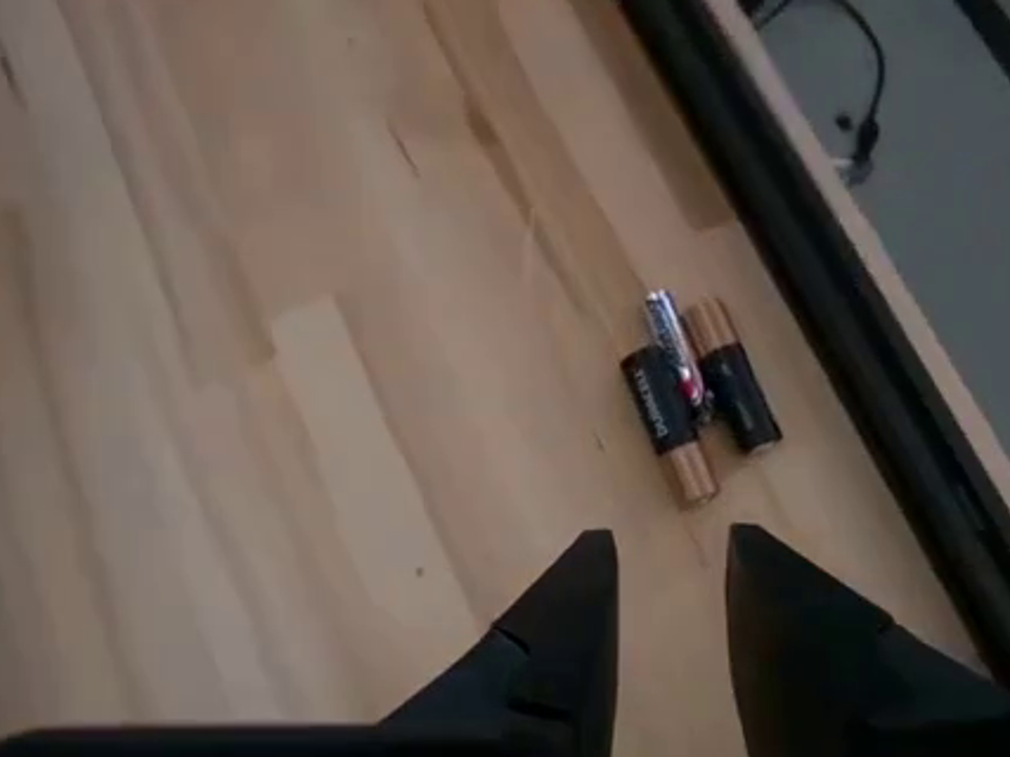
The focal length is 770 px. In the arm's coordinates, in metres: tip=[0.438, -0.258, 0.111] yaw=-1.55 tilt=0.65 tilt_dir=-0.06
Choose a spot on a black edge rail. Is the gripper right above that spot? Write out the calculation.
Black edge rail: at (857, 332)
Going straight down, the gripper lands at: (591, 609)
Offset right in the picture ≈ 0.079 m
Offset up in the picture ≈ 0.080 m
Picture right, in the arm's axes = (cos(yaw), sin(yaw)) = (cos(-1.55), sin(-1.55)) = (0.021, -1.000)
Picture up, in the arm's axes = (-sin(yaw), cos(yaw)) = (1.000, 0.021)
Move = offset right · picture right + offset up · picture up = 0.079 · (0.021, -1.000) + 0.080 · (1.000, 0.021) = (0.082, -0.077) m
Goal = tip + move = (0.438, -0.258) + (0.082, -0.077) = (0.520, -0.335) m
Distance to move = √(0.082² + (-0.077)²) = 0.112 m
Lined up (within 0.02 m)? 0.112 ≥ 0.02, so no
